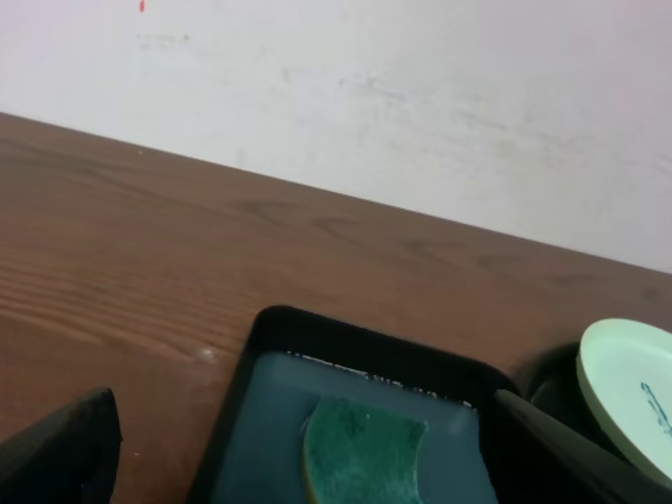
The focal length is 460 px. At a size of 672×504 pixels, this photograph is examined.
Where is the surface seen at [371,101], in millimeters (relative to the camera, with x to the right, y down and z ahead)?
(41, -179, 545)

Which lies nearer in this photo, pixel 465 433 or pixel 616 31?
pixel 465 433

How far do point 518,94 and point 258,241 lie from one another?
1.187 feet

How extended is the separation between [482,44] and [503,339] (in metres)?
0.327

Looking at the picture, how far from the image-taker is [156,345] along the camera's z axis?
1.002ft

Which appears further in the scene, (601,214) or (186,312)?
(601,214)

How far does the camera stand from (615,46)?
1.782ft

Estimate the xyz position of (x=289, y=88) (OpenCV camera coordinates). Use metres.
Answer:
(-0.055, -0.190, 0.527)

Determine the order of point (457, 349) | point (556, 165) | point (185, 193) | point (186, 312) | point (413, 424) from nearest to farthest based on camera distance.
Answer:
1. point (413, 424)
2. point (186, 312)
3. point (457, 349)
4. point (185, 193)
5. point (556, 165)

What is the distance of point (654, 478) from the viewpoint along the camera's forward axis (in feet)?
1.070

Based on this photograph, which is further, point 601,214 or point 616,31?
point 601,214

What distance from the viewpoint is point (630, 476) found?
0.209ft

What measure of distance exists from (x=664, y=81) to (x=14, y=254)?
0.719m

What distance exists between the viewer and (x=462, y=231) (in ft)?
2.051

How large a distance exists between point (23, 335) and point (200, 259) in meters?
0.156

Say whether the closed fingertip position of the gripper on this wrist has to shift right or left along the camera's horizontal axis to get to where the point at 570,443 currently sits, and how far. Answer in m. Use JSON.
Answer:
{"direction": "right", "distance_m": 0.044}

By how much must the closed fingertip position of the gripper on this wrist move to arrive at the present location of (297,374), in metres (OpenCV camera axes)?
(-0.020, 0.052, 0.223)

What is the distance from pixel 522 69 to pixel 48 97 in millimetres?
558

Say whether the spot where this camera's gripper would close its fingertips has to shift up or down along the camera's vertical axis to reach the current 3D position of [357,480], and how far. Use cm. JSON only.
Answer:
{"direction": "down", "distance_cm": 8.7}

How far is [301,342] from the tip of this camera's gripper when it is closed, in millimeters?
228

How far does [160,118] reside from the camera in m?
0.533

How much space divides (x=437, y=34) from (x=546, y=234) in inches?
13.16

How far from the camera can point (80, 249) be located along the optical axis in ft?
1.201

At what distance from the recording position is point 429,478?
10.97 inches

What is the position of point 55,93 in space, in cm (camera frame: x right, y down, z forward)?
(-33.0, -18.7, 51.0)

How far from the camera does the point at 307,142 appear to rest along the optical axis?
565mm

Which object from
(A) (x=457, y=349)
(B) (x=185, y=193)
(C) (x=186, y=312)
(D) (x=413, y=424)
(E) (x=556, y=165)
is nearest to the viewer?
(D) (x=413, y=424)
